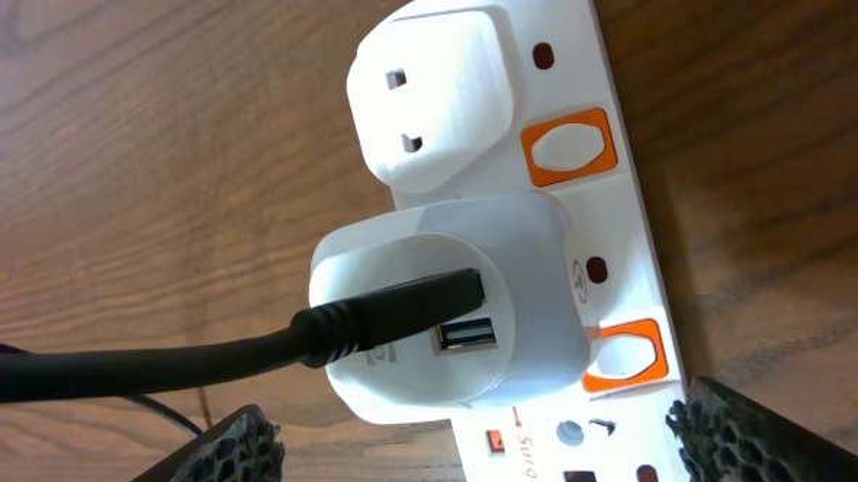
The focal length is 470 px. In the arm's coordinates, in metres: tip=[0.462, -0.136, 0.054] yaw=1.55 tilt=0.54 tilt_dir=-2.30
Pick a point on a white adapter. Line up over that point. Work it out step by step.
White adapter: pixel (508, 354)
Spot straight below the gripper: (472, 419)
Error right in the image: about 0.009 m
Error up in the image: about 0.015 m
Image right, in the arm's axes = (cos(yaw), sin(yaw)) = (cos(1.55), sin(1.55)) = (0.021, 1.000)
Image up, in the arm's axes = (-sin(yaw), cos(yaw)) = (-1.000, 0.021)
Move = error right * image right + error up * image up = 0.009 * (0.021, 1.000) + 0.015 * (-1.000, 0.021) = (-0.015, 0.009) m
Goal = tip + move = (0.462, -0.136) + (-0.015, 0.009) = (0.447, -0.127) m
Length of the move = sqrt((-0.015)^2 + 0.009^2) = 0.017 m
Lined up before the move (within 0.02 m)? 0.017 < 0.02, so yes
